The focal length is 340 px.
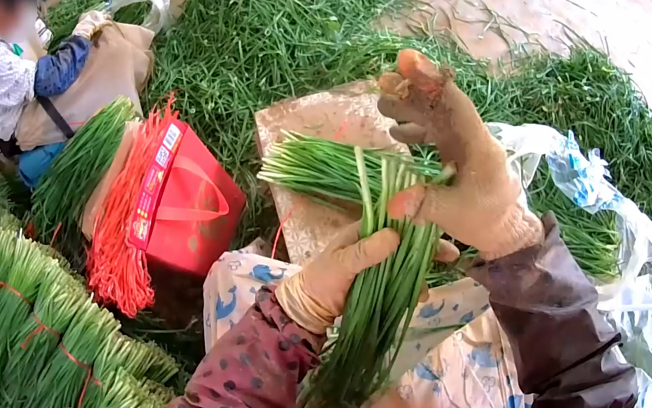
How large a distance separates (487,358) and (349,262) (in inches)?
12.32

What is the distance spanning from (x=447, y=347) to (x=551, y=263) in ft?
0.842

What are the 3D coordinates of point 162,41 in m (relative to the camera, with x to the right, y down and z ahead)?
(-0.737, -0.736, 1.269)

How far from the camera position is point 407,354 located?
526mm

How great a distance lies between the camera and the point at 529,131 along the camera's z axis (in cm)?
84.3

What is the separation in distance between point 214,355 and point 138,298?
0.338m

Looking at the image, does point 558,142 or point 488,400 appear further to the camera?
point 558,142

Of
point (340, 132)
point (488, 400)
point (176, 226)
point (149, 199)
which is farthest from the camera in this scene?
point (340, 132)

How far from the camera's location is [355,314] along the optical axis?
30.3cm

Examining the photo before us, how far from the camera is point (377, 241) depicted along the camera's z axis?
10.35 inches

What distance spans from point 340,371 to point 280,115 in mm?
638

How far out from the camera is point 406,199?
211 mm

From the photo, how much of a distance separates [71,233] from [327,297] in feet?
2.774

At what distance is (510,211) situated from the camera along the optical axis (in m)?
0.224

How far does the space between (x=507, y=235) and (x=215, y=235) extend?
76.8cm

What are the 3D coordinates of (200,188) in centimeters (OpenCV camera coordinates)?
(-29.6, -3.9, 76.4)

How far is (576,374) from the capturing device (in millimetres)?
198

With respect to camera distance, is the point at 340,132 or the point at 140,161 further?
the point at 340,132

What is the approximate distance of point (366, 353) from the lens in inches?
12.63

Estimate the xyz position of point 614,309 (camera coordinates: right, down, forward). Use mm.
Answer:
(844, 292, 685)

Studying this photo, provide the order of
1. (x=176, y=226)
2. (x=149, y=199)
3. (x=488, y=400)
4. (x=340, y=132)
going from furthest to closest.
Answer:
(x=340, y=132) > (x=176, y=226) > (x=149, y=199) > (x=488, y=400)

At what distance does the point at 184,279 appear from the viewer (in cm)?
97.8

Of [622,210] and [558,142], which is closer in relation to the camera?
[622,210]
